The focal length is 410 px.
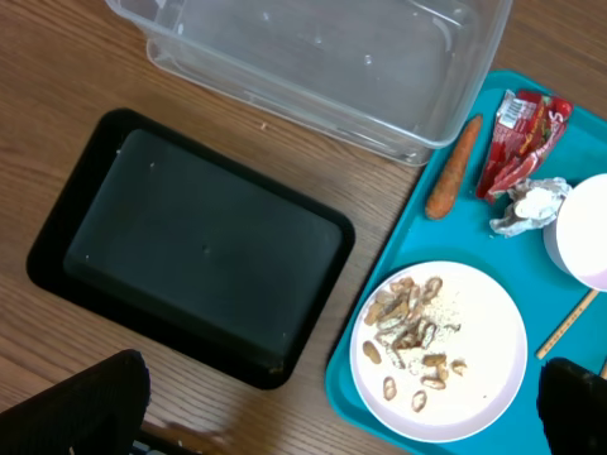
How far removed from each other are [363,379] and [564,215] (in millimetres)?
262

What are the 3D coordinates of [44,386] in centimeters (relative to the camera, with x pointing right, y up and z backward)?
(-25.7, -15.9, -43.6)

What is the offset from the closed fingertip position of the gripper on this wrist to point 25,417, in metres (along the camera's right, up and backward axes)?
(-0.051, 0.005, 0.028)

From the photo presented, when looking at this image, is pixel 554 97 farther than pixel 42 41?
No

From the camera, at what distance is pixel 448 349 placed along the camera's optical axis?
0.416 metres

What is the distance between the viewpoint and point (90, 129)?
1.455 feet

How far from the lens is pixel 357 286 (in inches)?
17.11

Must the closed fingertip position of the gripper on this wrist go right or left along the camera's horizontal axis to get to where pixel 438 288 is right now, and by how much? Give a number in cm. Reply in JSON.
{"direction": "right", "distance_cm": 13.3}

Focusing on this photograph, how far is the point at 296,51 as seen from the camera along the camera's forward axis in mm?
440

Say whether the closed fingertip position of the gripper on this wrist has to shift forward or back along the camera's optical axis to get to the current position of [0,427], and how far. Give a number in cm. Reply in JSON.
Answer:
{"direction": "back", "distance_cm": 3.1}

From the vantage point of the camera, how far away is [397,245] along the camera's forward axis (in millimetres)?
428

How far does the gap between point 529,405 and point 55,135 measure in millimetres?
578

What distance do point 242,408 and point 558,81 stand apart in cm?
49.8

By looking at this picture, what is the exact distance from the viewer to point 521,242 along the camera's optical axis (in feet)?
1.407

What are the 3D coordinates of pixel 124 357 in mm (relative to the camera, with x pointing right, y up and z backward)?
(-38, -28, -92)

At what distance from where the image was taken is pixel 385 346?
0.423 m

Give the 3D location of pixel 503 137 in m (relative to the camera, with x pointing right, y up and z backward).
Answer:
(0.217, 0.098, -0.425)

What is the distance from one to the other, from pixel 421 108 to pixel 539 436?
0.384 metres

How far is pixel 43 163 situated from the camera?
444 millimetres

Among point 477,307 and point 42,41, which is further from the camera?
point 42,41

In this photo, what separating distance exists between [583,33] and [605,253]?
252 millimetres

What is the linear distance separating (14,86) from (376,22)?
0.380 meters

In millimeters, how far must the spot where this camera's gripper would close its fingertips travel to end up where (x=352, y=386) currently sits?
363

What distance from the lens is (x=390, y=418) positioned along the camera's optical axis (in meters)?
0.415
